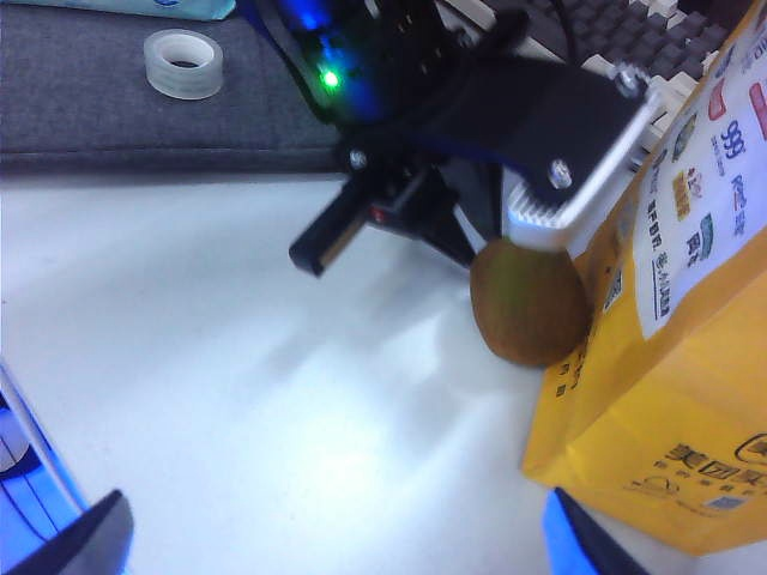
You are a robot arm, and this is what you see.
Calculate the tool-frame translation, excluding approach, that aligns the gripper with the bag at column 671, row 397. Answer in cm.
right 10.1 centimetres, down 4.5 centimetres

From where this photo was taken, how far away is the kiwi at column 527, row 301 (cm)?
26.4 centimetres

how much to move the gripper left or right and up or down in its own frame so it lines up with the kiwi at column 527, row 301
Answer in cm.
right 7.2 centimetres, down 6.3 centimetres

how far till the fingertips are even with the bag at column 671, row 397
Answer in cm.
7.6 centimetres

